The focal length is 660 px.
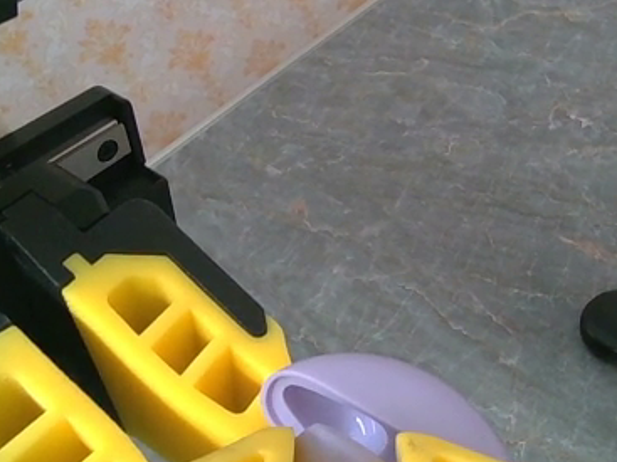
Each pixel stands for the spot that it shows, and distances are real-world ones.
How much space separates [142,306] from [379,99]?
51.6 cm

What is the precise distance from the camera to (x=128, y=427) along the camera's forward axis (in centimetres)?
14.7

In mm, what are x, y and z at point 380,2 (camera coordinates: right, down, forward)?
(80, -254, 720)

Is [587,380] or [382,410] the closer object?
[382,410]

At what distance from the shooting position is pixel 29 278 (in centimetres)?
13.7

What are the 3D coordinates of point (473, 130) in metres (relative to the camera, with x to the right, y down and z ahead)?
(0.141, -0.086, 0.553)

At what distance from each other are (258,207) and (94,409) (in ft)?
1.557

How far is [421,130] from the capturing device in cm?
57.5

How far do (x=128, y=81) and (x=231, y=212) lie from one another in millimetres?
218

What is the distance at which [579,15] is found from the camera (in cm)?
59.6

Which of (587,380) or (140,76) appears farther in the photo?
(140,76)

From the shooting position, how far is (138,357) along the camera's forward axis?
12.3 centimetres

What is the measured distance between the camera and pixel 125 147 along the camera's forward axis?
6.47 inches

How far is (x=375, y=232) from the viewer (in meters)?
0.523

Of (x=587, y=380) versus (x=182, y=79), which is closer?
(x=587, y=380)

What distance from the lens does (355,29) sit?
0.703m

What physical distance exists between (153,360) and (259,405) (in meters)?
0.021

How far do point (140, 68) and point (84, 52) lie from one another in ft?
0.198

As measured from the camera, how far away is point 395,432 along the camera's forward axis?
99mm

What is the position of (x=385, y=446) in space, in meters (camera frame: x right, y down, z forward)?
(0.012, 0.033, 0.100)

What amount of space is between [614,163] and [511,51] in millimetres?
170

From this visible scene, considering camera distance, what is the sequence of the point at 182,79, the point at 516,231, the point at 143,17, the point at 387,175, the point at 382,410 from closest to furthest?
the point at 382,410 < the point at 516,231 < the point at 387,175 < the point at 143,17 < the point at 182,79

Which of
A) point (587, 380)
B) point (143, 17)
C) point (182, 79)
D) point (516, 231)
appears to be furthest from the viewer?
point (182, 79)
